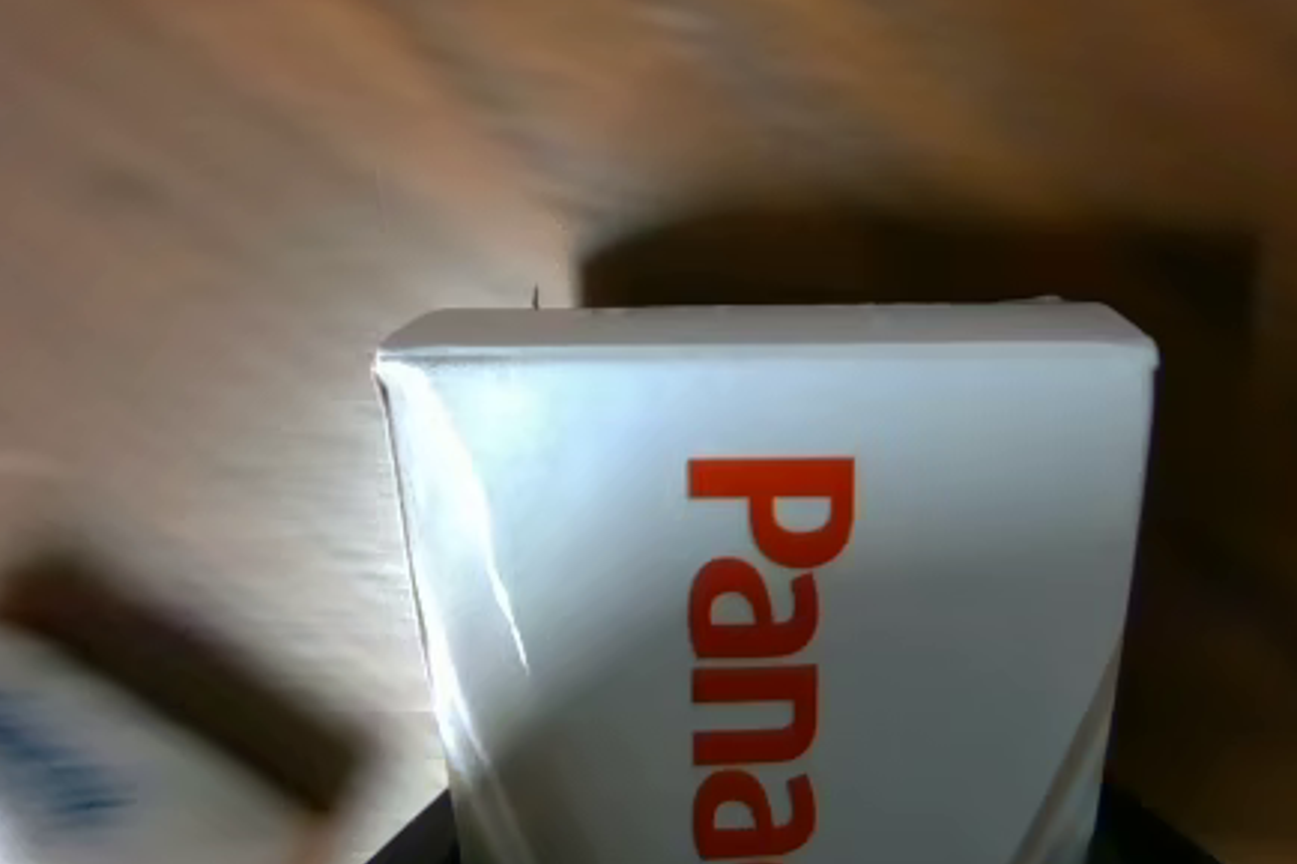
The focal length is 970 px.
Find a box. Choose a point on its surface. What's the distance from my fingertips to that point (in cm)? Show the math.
Where the fingertips would meet: pixel (748, 836), depth ~ 9.5 cm
Box: pixel (769, 515), depth ~ 6.4 cm
Forward = object depth - fingertip depth = 6.4 - 9.5 = -3.1 cm
Right of the fingertips ~ 0.1 cm
Down from the fingertips ~ -3.3 cm
Distance = sqrt(forward**2 + right**2 + down**2) = sqrt((-3.1)**2 + 0.1**2 + (-3.3)**2) = 4.5 cm
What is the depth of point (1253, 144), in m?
0.078
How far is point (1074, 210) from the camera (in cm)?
8.2
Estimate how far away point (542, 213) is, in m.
0.090
